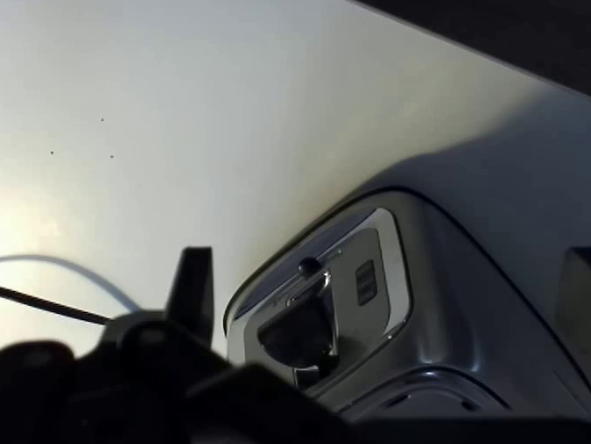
| the point at (547, 364) depth estimate | 16.2 inches |
| the point at (523, 51) distance from lens | 49.8 inches |
| farther item, the point at (492, 154) vs the point at (300, 309) | the point at (492, 154) |
| true distance the point at (547, 364) to the point at (523, 51) | 39.2 inches |
| direct distance the point at (125, 212)–the point at (62, 311) | 3.8 inches |
